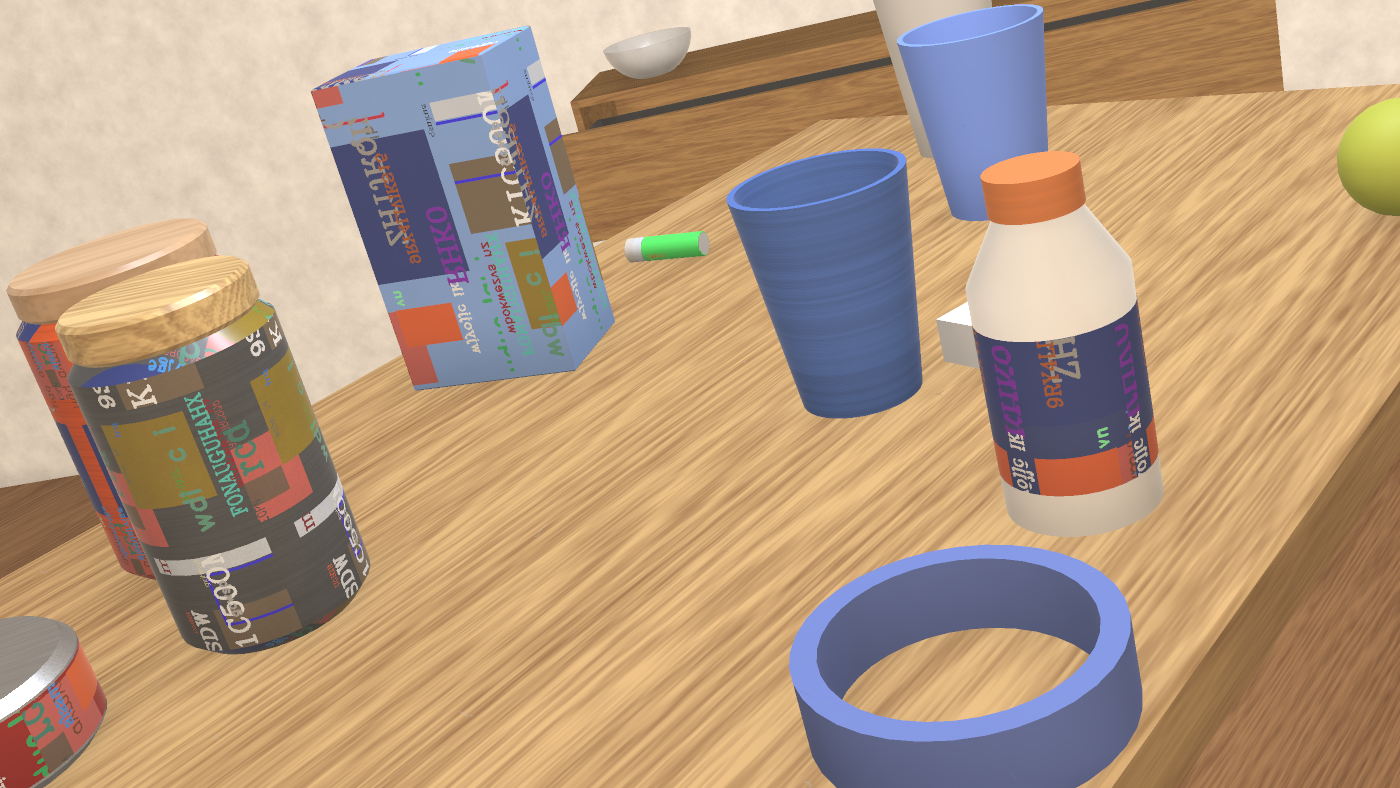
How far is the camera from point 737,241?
0.857 metres

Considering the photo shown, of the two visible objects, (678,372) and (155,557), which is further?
(678,372)

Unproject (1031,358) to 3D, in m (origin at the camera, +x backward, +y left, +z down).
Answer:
(-0.447, -0.101, -0.011)

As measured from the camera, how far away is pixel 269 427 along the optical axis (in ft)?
1.678

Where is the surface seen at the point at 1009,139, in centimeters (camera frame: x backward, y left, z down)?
(-75.6, -16.0, -13.1)

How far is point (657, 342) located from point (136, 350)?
29.7 cm

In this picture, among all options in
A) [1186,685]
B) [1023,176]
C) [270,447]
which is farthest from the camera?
[270,447]

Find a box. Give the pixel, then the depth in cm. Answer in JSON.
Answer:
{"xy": [468, 209], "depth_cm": 70.0}

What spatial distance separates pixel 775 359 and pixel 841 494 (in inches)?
5.83

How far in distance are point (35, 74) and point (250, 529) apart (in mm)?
2885

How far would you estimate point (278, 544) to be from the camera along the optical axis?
51.9 centimetres

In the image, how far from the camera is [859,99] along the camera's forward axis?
1.714 m

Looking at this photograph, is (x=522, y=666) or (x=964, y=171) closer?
(x=522, y=666)

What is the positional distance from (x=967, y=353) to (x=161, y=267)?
32.5 centimetres

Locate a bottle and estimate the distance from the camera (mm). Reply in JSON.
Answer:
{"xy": [1061, 354], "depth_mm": 443}

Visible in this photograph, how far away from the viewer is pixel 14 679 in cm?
48.2

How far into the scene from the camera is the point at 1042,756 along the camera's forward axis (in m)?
0.355

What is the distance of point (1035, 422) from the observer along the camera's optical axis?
457 mm

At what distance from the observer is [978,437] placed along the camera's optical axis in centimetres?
55.0
